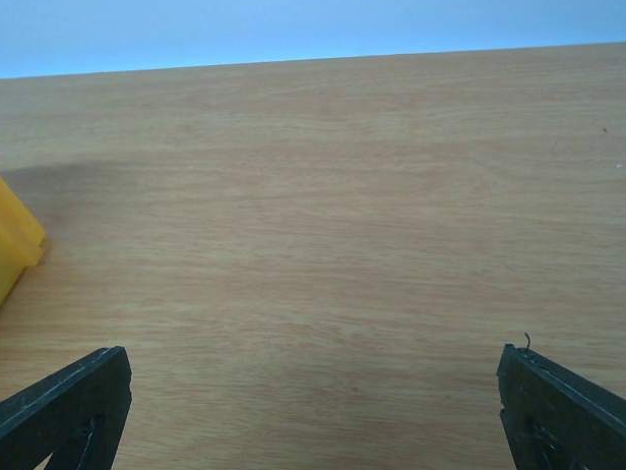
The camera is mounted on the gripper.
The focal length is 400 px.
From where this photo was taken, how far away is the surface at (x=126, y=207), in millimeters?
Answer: 260 mm.
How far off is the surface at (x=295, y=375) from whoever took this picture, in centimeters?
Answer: 17.0 cm.
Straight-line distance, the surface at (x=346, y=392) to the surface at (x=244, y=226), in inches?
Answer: 4.5 in.
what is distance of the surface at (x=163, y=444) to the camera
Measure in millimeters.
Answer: 155 mm.
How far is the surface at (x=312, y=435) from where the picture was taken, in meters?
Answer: 0.152 m.
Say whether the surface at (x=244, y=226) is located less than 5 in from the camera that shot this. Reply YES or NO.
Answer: NO.
